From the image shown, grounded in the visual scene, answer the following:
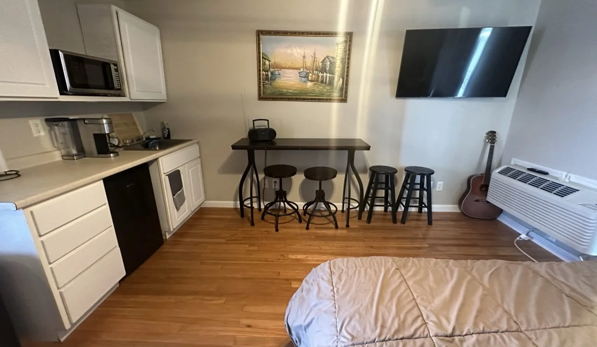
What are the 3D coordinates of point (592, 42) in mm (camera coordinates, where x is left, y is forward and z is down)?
(-2385, 1982, -1059)

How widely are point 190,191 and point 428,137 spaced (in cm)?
284

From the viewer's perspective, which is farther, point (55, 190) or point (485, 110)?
point (485, 110)

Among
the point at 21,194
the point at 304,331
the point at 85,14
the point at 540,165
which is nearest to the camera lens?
the point at 304,331

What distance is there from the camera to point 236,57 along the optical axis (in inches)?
106

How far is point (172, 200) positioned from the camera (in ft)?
7.93

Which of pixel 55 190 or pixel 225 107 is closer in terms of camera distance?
pixel 55 190

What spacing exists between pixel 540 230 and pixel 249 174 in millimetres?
2969

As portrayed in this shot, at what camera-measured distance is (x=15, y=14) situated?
4.45 ft

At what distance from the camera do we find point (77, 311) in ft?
4.84

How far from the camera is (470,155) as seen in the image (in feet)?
9.62

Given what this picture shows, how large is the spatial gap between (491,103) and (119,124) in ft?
13.1

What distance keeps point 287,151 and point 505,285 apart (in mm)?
2331

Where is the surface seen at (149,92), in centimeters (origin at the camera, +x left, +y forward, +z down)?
(152, 249, -82)

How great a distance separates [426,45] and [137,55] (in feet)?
9.24

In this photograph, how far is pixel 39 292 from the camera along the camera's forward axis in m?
1.34

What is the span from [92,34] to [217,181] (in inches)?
71.1

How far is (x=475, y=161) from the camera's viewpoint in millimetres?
2955

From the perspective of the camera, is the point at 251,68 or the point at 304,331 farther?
the point at 251,68

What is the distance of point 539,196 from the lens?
215 cm

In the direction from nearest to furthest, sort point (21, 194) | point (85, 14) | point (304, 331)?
1. point (304, 331)
2. point (21, 194)
3. point (85, 14)

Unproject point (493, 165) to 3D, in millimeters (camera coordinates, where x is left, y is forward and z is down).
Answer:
(-2367, 2967, -96)

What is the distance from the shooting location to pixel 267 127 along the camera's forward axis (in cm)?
285
